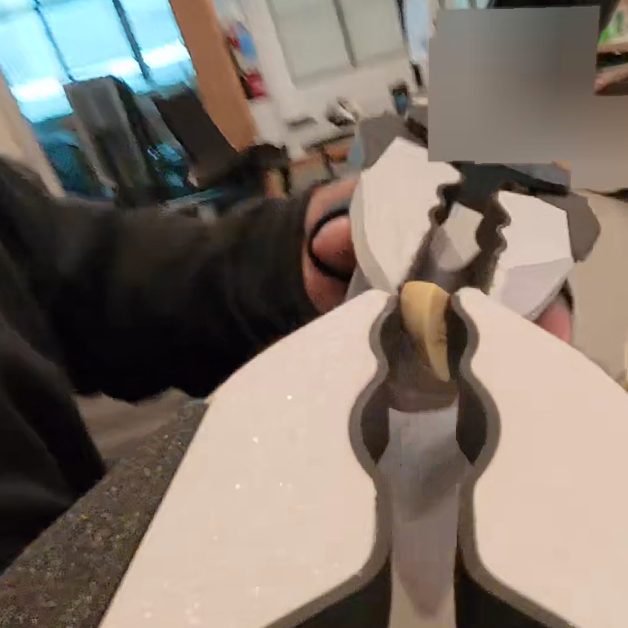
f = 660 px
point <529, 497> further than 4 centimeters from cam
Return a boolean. True
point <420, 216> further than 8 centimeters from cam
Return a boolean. True
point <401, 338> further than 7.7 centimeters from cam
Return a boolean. True
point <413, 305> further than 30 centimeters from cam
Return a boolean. False
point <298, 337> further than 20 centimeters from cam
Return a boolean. False
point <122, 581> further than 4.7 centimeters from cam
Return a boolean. True
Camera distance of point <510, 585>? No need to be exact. 7 centimeters
